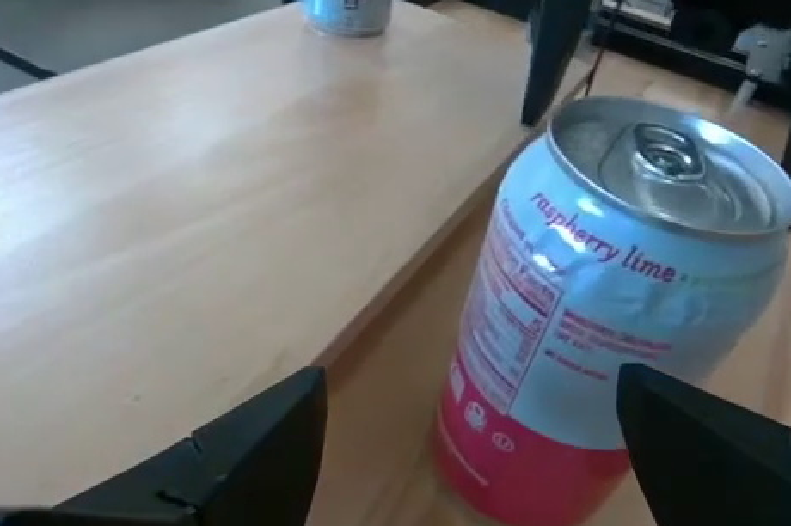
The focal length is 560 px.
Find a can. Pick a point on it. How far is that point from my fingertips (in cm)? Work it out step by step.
Where the fingertips would meet: at (478, 393), depth ≈ 11.0 cm
Can: at (631, 265), depth ≈ 10.4 cm
Ahead = object depth - fingertip depth = 10.4 - 11.0 = -0.6 cm
Right of the fingertips ≈ 2.8 cm
Down from the fingertips ≈ -2.5 cm
Total distance = √(ahead² + right² + down²) = √((-0.6)² + 2.8² + (-2.5)²) = 3.8 cm
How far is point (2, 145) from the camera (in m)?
0.213
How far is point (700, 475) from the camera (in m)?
0.080
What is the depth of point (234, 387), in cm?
15.2
